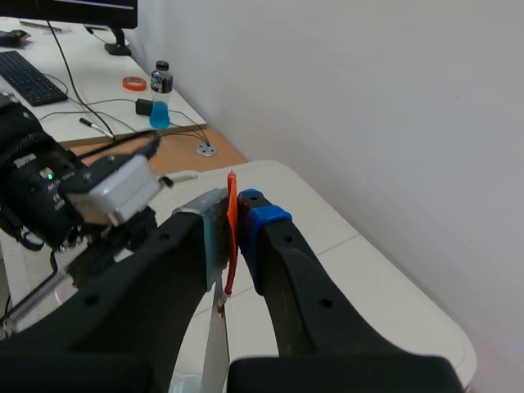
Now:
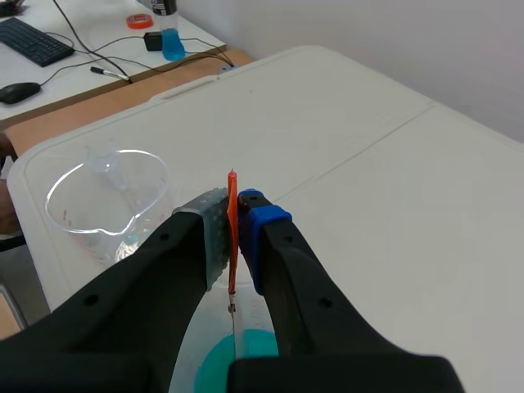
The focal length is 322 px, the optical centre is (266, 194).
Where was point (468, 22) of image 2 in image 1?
[391, 176]
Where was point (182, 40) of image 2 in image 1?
[169, 111]
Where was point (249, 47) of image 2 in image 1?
[226, 132]
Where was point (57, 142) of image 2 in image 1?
hidden
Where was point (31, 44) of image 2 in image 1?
[27, 82]
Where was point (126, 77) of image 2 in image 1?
[111, 135]
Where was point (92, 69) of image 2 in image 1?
[81, 120]
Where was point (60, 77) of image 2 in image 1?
[49, 120]
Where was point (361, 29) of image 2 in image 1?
[318, 153]
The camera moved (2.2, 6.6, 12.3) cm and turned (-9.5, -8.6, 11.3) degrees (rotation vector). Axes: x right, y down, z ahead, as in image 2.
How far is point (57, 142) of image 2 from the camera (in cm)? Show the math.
In image 1: hidden, so can't triangulate
Estimated depth ~ 41.4 cm
